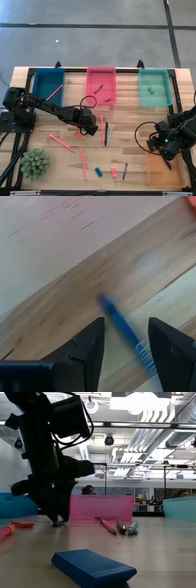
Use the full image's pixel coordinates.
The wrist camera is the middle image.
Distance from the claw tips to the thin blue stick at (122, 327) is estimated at 0.005 metres.
